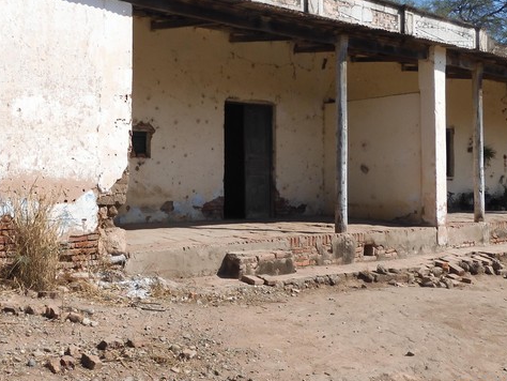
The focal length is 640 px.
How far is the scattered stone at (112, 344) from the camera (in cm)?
470.3
